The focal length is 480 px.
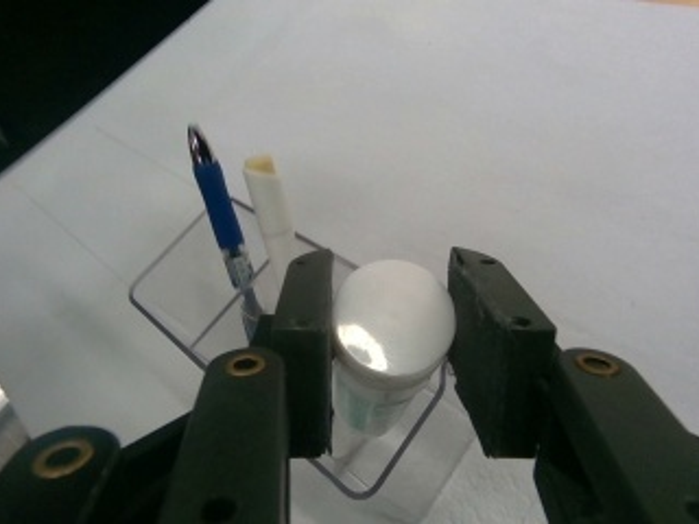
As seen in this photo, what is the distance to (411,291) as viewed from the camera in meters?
0.098

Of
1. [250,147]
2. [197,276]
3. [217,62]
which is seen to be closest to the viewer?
[197,276]

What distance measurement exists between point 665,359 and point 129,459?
0.231 metres

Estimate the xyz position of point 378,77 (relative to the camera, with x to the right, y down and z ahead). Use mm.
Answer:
(25, -153, 394)

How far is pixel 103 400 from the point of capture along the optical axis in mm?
296

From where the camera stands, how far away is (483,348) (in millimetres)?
83

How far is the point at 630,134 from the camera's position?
0.944 ft

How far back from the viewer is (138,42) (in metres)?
0.920

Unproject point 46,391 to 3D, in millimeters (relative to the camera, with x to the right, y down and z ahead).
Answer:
(-202, 87, 313)

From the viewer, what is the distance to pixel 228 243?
0.208m

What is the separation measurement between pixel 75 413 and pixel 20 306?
0.125 metres

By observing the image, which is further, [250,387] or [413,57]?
[413,57]

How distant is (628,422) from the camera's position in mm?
58

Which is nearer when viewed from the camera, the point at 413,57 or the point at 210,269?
the point at 210,269

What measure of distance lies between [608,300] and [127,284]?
312 millimetres

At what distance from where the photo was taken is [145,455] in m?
0.063

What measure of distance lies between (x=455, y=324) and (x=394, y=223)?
0.211m

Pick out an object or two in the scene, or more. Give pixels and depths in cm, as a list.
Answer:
- green-and-white tube (383,350): 9.0 cm
